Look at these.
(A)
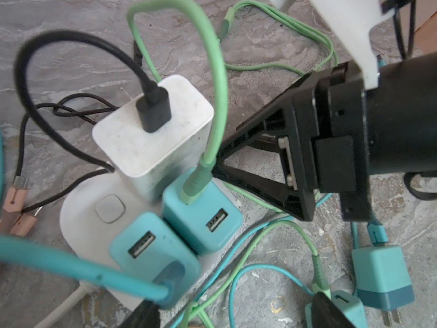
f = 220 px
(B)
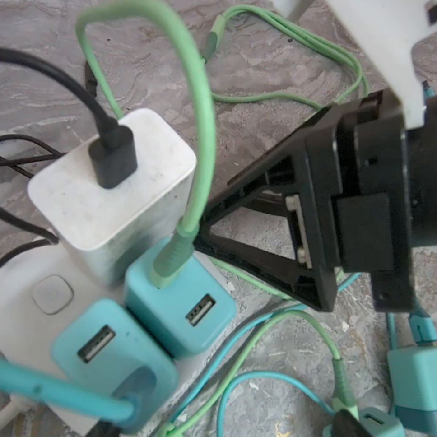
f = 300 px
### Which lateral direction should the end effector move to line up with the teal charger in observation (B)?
left

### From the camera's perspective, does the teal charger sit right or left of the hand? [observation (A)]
left

